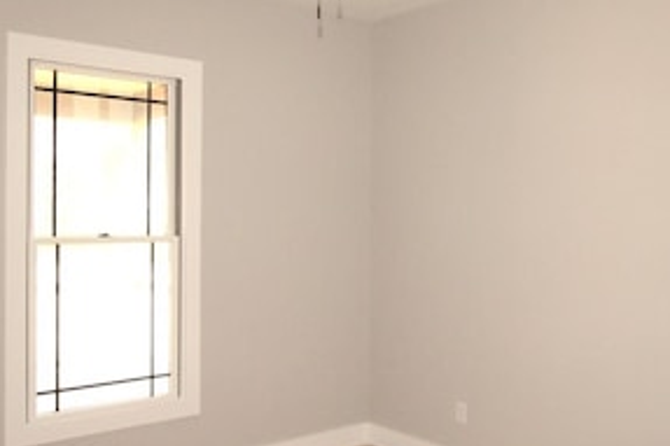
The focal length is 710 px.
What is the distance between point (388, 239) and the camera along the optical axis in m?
4.52

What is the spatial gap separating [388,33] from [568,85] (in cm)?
140

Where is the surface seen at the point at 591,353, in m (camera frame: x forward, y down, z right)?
(3.40, 0.63, 1.25)

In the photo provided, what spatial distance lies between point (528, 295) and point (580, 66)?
46.9 inches

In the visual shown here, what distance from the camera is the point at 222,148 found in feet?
13.0

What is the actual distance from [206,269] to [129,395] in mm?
767

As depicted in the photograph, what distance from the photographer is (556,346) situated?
356 centimetres

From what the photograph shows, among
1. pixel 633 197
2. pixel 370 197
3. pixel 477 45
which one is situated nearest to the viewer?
pixel 633 197

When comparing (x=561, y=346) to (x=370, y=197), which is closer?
(x=561, y=346)

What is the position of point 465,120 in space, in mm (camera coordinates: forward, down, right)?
(4011, -589, 751)

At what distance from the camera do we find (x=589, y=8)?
338 cm

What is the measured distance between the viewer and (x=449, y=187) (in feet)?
13.5

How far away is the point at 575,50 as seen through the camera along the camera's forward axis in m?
3.45

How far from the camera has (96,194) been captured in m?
3.65

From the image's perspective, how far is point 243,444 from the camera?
13.3 ft

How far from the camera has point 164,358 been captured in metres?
3.87

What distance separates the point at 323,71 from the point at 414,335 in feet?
5.66

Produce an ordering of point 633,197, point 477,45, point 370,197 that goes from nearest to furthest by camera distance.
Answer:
point 633,197 < point 477,45 < point 370,197

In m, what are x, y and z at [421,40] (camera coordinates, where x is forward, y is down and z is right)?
(4.27, -1.11, 0.53)

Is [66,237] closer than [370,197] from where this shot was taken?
Yes

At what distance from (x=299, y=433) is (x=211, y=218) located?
4.69ft

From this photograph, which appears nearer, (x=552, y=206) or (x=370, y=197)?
(x=552, y=206)

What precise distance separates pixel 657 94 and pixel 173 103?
2.42 metres
